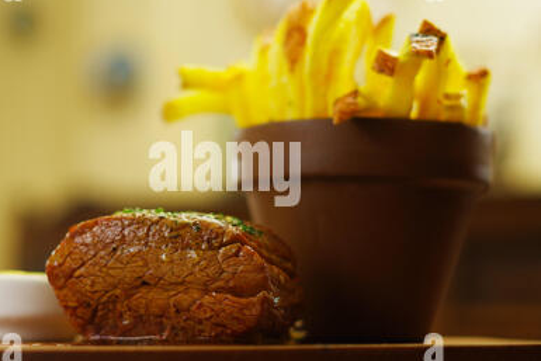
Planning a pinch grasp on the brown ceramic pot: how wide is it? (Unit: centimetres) 9.3
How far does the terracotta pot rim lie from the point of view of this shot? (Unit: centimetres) 47.9
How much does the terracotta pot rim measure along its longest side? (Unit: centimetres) 10.3
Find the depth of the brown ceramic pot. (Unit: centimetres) 48.6
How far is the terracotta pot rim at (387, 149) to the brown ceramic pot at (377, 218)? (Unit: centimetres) 2.9
